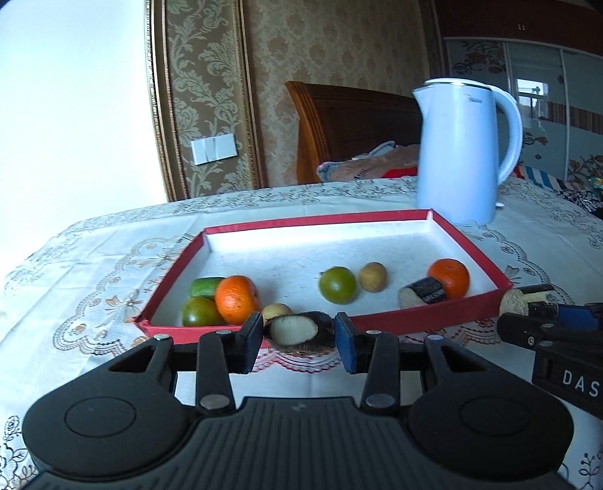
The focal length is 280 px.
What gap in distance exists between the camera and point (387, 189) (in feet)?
1.909

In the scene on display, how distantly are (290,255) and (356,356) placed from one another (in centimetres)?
24.7

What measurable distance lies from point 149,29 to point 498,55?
3642 mm

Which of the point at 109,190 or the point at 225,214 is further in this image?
the point at 109,190

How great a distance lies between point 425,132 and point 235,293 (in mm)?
387

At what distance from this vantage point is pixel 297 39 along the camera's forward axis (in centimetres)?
111.2

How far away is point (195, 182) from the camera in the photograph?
944 mm

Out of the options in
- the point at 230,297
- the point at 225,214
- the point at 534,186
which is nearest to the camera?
the point at 230,297

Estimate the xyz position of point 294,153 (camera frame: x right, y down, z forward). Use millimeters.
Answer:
(-19, -460, 1291)

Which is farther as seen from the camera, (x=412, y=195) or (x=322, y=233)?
(x=412, y=195)

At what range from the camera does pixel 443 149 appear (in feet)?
1.230

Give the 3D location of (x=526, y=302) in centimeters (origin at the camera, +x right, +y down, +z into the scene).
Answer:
(14.1, 3.2, 13.1)

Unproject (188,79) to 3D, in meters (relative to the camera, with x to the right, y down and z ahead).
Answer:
(-0.384, -0.597, 0.798)

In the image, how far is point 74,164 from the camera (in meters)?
0.675

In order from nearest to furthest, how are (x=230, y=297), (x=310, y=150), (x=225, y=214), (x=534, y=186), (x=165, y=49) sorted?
(x=230, y=297) < (x=225, y=214) < (x=534, y=186) < (x=165, y=49) < (x=310, y=150)

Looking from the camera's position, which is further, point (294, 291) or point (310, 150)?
point (310, 150)

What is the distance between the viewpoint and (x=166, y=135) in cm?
81.0

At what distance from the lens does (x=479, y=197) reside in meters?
0.376

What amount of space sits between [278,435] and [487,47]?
13.185 feet

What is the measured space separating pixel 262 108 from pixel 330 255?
1.002 metres

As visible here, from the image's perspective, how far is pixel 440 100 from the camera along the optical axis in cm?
34.6

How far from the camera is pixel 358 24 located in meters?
1.370

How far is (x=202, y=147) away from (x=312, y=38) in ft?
2.920
